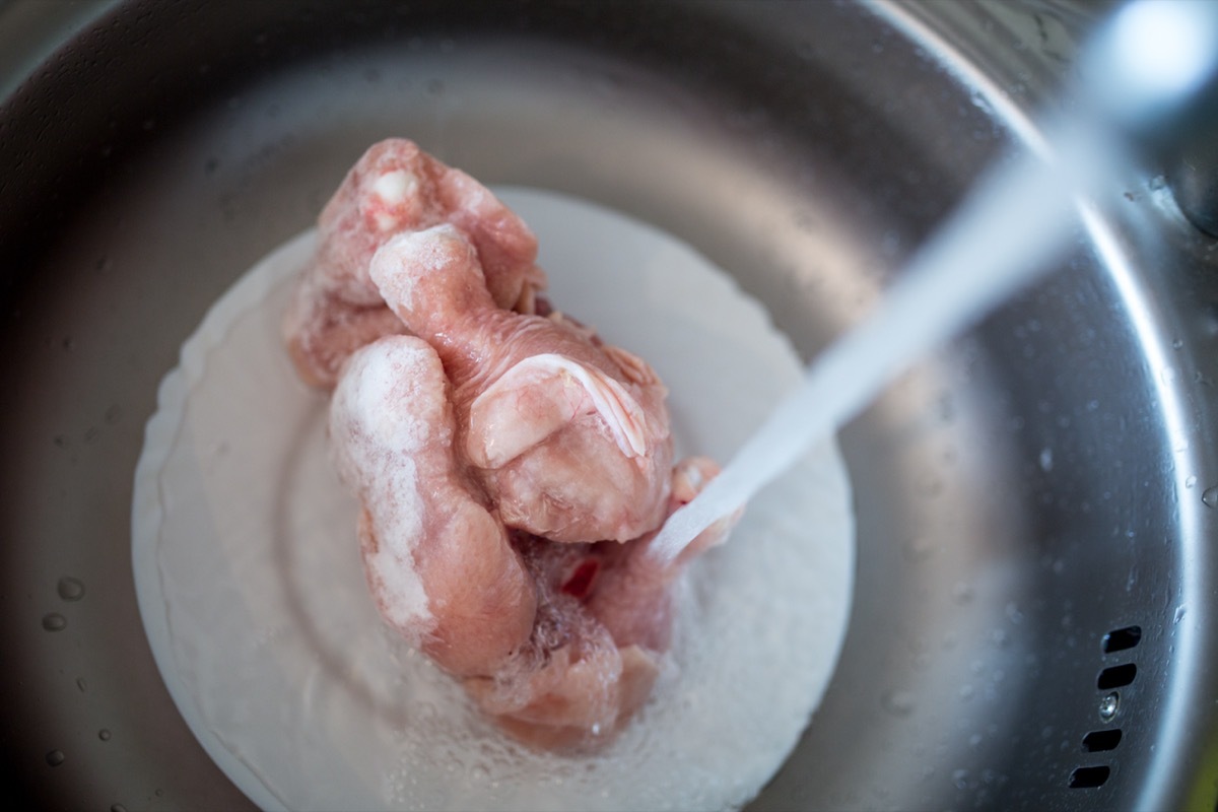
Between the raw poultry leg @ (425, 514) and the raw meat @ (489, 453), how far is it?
about 2.5 centimeters
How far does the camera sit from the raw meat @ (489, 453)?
about 33.8 centimeters
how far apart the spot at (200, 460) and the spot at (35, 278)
about 7.9 centimeters
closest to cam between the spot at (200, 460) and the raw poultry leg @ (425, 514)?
the raw poultry leg @ (425, 514)
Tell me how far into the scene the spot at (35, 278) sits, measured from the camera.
about 39.8 centimeters
